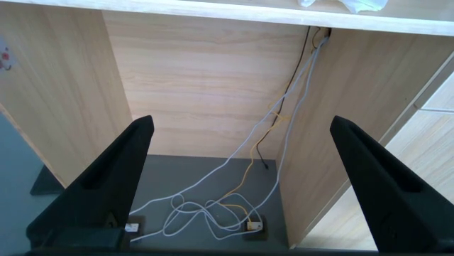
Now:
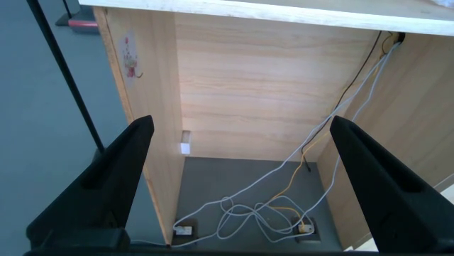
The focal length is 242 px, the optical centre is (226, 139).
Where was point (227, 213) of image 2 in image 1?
[176, 210]
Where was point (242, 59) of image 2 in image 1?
[177, 55]
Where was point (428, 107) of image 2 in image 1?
[343, 101]
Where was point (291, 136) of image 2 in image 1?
[244, 133]
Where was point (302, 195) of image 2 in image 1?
[256, 192]
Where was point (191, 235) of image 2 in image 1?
[137, 231]
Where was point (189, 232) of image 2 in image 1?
[135, 229]
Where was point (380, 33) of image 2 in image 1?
[309, 28]
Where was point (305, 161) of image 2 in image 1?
[261, 159]
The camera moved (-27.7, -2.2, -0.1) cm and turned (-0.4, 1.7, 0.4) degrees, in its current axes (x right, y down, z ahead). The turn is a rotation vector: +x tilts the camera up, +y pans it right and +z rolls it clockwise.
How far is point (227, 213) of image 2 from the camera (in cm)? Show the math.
Match in image 1: (176, 210)
Lens distortion: small
With the camera's turn undone = (176, 210) rotated by (0.4, -1.7, -0.4) degrees = (169, 209)
Shift in x = 169 - 227 = -58 px
Pixels from centre = 169 - 226 = -57 px
Depth = (focal length · move right - pixels from centre · move ahead) / shift = (242 · (-27.7) - (-57) · (-0.1)) / (-58) = (-6703.4 - 5.7) / (-58) = -6709.1 / (-58) = 115.7 cm
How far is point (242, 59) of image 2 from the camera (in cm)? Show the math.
Match in image 1: (177, 55)
Lens distortion: small
With the camera's turn undone = (177, 55) rotated by (0.4, -1.7, -0.4) degrees = (169, 53)
Shift in x = 169 - 242 = -73 px
Pixels from centre = 169 - 226 = -57 px
Depth = (focal length · move right - pixels from centre · move ahead) / shift = (242 · (-27.7) - (-57) · (-0.1)) / (-73) = (-6703.4 - 5.7) / (-73) = -6709.1 / (-73) = 91.9 cm
